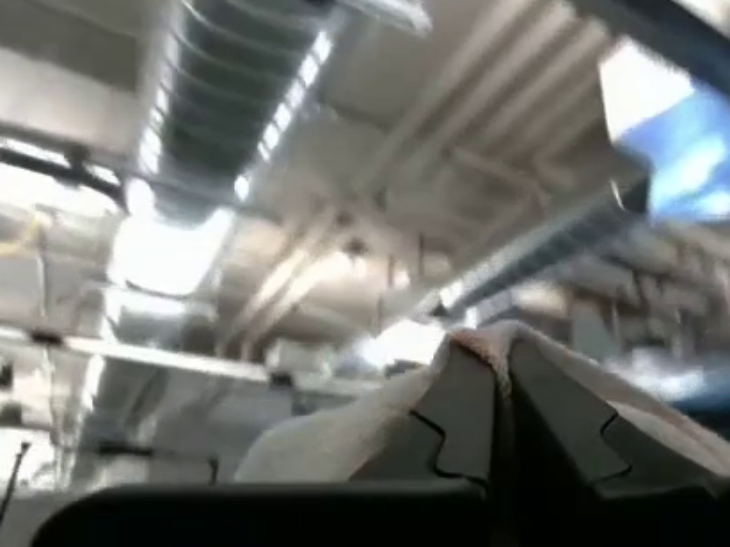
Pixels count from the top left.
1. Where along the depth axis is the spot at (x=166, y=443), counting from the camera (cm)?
About 369.3 centimetres from the camera.
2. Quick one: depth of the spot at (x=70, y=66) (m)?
2.257 metres or so.
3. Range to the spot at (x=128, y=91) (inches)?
It's 92.1 inches away.
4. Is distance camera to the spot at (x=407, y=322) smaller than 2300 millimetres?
no
